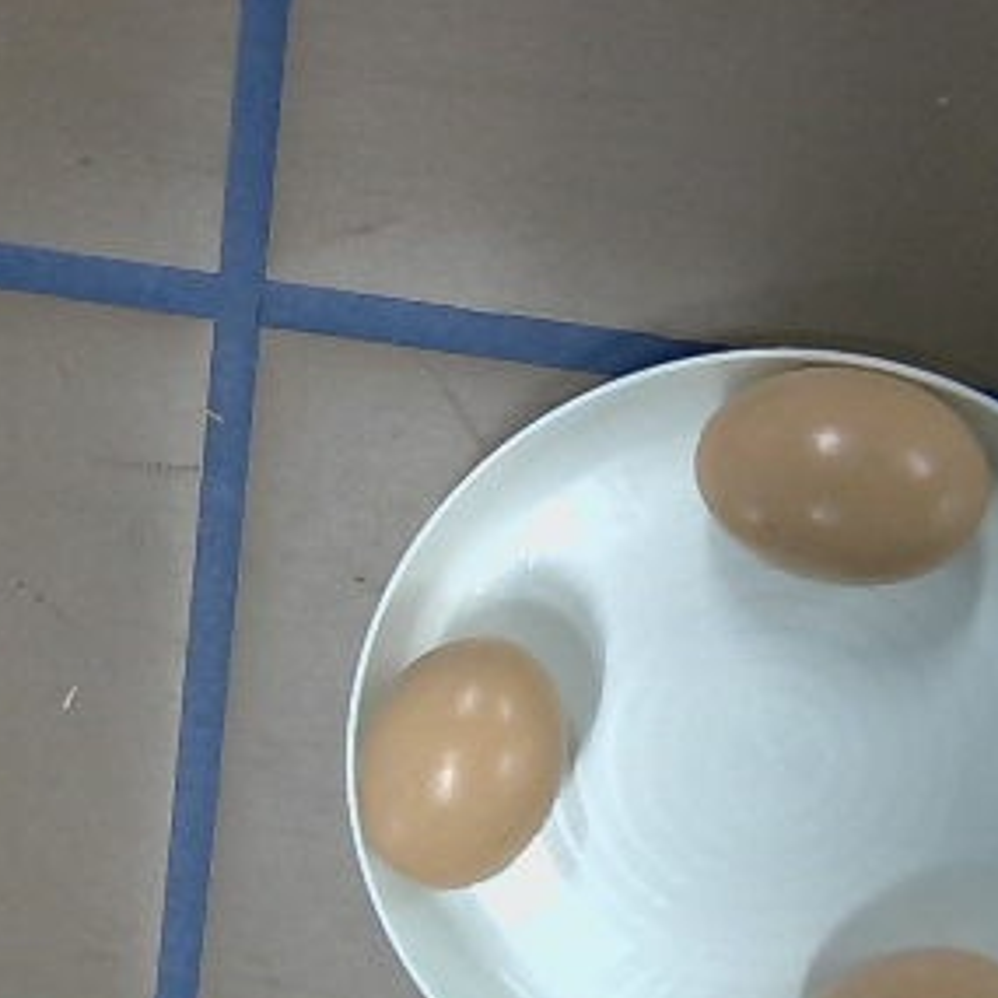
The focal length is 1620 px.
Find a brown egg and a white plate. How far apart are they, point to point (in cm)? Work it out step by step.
Brown egg: pixel (456, 782), depth ≈ 32.2 cm
White plate: pixel (824, 775), depth ≈ 36.1 cm
Offset across the image ≈ 7.6 cm
Depth offset = 36.1 - 32.2 = 3.9 cm
Distance = √(offset across the image² + depth offset²) = √(7.6² + 3.9²) = 8.5 cm
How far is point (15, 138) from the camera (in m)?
0.339
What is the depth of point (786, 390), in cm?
31.6
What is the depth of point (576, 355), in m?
0.344
